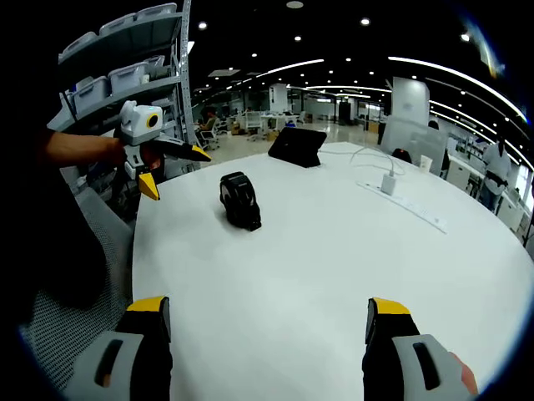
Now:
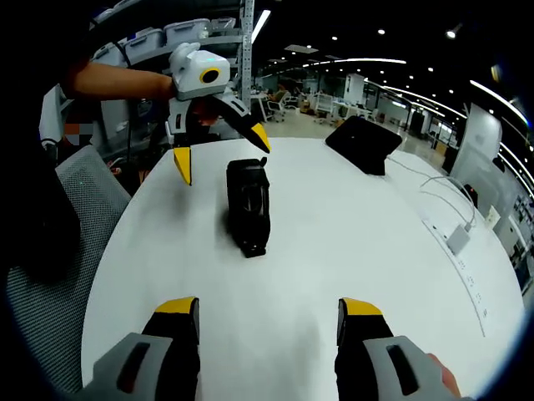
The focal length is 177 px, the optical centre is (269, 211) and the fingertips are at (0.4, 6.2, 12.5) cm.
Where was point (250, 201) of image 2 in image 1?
[245, 195]
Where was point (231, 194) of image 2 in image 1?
[228, 196]
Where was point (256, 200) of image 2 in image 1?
[249, 194]
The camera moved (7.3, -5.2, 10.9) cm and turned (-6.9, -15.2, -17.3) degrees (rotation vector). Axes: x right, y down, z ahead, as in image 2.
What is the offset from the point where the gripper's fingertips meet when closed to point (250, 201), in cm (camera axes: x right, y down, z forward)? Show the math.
Same point in image 1: (245, 195)
Lens distortion: small
With the camera's turn undone = (245, 195) rotated by (6.9, 15.2, 17.3) degrees = (301, 174)
Shift in x = 301 − 250 = 51 px
Pixels from centre = 301 − 269 = 32 px
Depth = (focal length × move right − pixels from centre × move ahead) / shift = (177 × 7.3 − 32 × 10.9) / 51 = (1292.1 − 348.8) / 51 = 943.3 / 51 = 18.5 cm
Right of the camera = (x − centre x) × depth / focal length = (250 − 269) × 18.5 / 177 = -2.0 cm
Down from the camera = (y − centre y) × depth / focal length = (201 − 211) × 18.5 / 177 = -1.0 cm
Offset = (right, down, depth) − fingertips = (-2.0, -1.0, 18.5) − (0.4, 6.2, 12.5) = (-2.4, -7.2, 6.0) cm
Between the fingers? no
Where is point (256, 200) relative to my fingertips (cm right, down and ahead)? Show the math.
Same point in image 1: (249, 194)
Lens distortion: small
With the camera's turn undone = (249, 194) rotated by (6.9, 15.2, 17.3) degrees = (305, 174)
Shift in x = 305 − 256 = 49 px
Pixels from centre = 305 − 269 = 36 px
Depth = (focal length × move right − pixels from centre × move ahead) / shift = (177 × 7.3 − 36 × 10.9) / 49 = (1292.1 − 392.4) / 49 = 899.7 / 49 = 18.4 cm
Right of the camera = (x − centre x) × depth / focal length = (256 − 269) × 18.4 / 177 = -1.4 cm
Down from the camera = (y − centre y) × depth / focal length = (200 − 211) × 18.4 / 177 = -1.1 cm
Offset = (right, down, depth) − fingertips = (-1.4, -1.1, 18.4) − (0.4, 6.2, 12.5) = (-1.8, -7.3, 5.9) cm
Between the fingers? no
